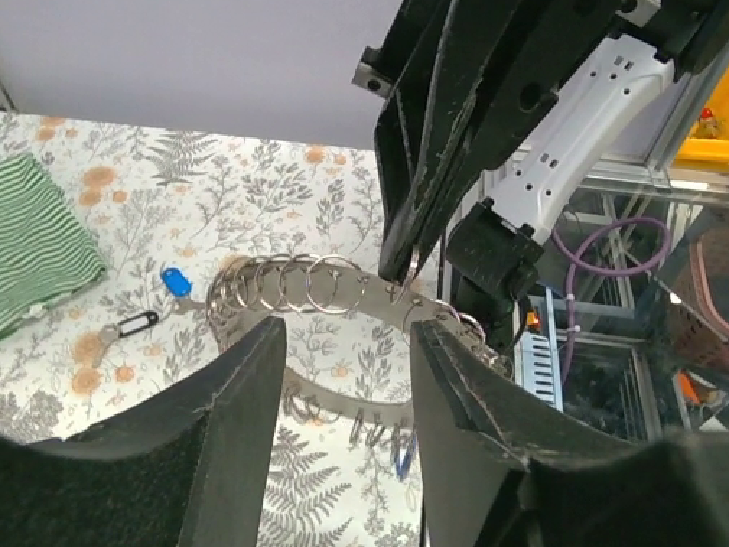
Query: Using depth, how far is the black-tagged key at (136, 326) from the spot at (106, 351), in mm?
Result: 40 mm
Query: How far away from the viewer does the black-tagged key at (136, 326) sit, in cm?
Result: 61.2 cm
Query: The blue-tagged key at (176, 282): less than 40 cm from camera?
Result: No
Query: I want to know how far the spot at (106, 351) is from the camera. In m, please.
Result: 0.595 m
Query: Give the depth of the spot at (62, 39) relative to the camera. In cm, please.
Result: 79.5 cm
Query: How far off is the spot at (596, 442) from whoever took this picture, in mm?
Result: 71 mm
